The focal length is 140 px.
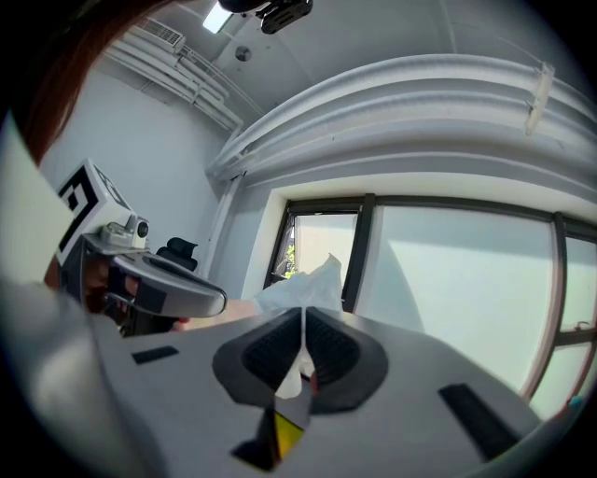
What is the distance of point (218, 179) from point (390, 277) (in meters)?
2.407

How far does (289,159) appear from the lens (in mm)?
1246

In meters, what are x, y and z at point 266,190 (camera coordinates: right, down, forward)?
(-0.413, -0.519, 1.496)

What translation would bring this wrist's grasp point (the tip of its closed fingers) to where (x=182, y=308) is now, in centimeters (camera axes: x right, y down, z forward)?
(-8.7, 0.2, -2.5)

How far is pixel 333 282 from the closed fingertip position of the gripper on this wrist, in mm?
39

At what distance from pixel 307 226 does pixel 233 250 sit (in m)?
0.915

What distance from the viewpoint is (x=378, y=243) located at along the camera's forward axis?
989 mm

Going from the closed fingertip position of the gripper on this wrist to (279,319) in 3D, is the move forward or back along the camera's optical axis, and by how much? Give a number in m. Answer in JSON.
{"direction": "back", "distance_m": 0.022}

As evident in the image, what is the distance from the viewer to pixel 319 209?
1.331 metres

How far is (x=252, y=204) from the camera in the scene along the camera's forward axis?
5.245 ft

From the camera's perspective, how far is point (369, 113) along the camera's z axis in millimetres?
562

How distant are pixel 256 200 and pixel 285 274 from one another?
92.4 centimetres

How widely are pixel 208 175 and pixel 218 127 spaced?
2.623 ft

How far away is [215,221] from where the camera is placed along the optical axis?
163.5cm

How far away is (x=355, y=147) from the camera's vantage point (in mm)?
902

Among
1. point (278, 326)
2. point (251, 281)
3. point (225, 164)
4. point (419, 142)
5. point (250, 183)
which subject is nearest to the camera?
point (278, 326)

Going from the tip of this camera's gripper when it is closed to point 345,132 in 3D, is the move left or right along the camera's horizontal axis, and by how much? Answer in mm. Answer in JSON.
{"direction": "right", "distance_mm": 273}

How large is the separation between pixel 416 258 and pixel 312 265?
941mm

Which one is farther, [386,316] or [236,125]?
[236,125]

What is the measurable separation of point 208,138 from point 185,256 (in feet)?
5.686

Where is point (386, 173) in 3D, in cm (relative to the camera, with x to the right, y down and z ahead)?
(51.1, -39.3, 74.0)

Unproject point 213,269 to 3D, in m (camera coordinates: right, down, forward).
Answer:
(-1.198, 0.427, 1.651)

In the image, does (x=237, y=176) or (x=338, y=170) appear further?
(x=237, y=176)

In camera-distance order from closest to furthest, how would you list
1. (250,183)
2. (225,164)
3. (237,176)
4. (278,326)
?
1. (278,326)
2. (225,164)
3. (237,176)
4. (250,183)

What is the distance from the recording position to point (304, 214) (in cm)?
143.8

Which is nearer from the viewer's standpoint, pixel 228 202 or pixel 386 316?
pixel 386 316

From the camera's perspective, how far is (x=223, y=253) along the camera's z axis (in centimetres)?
172.4
